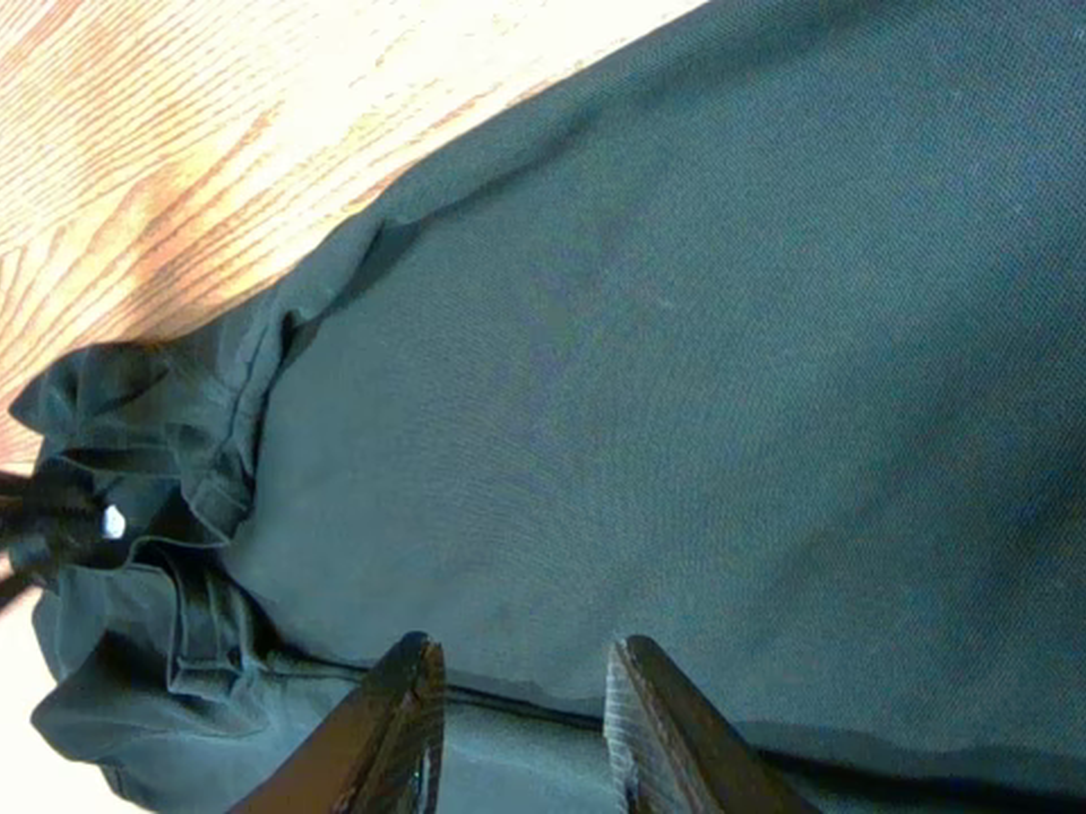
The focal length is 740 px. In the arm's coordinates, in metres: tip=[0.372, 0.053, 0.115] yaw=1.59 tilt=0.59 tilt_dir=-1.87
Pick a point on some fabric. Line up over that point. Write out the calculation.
Fabric: at (747, 376)
Going straight down, the gripper lands at: (772, 437)
Error right in the image ≈ -0.009 m
Error up in the image ≈ 0.016 m
Image right, in the arm's axes = (cos(yaw), sin(yaw)) = (cos(1.59), sin(1.59)) = (-0.019, 1.000)
Image up, in the arm's axes = (-sin(yaw), cos(yaw)) = (-1.000, -0.019)
Move = error right × image right + error up × image up = -0.009 × (-0.019, 1.000) + 0.016 × (-1.000, -0.019) = (-0.016, -0.009) m
Target = tip + move = (0.372, 0.053) + (-0.016, -0.009) = (0.356, 0.044) m
Length of the move = √((-0.016)² + (-0.009)²) = 0.018 m
Lined up before the move (within 0.02 m)? 0.018 < 0.02, so yes
